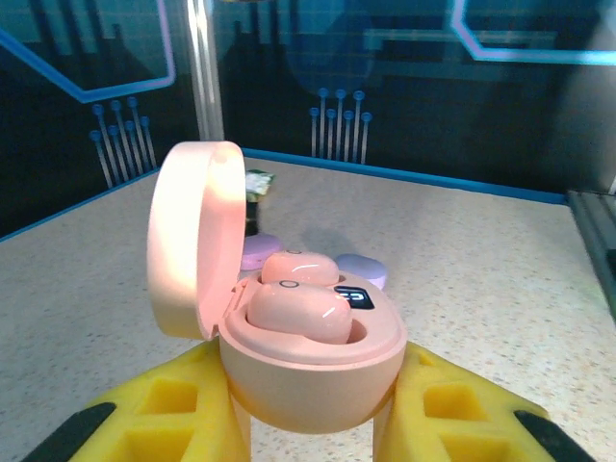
Checking: how far is the spot at [346, 156] from my camera right now?

78.3 centimetres

Checking: how far is the pink case at [318, 371] from my camera right now?

6.1 centimetres

Checking: how far is the spot at [340, 281] from my camera right now?

9.7 centimetres

Checking: how far is the spot at [82, 235] from my camera right now?

50.5 centimetres

Checking: how far is the spot at [468, 400] from my camera right now?

6.5 centimetres

Checking: how far is the spot at [482, 147] from my camera right now?

66.9 centimetres

Work out how far the spot at [482, 147] is from the pink case at [318, 371].

70.5 centimetres

Camera-to-spot at [347, 105] range?

73.4 centimetres

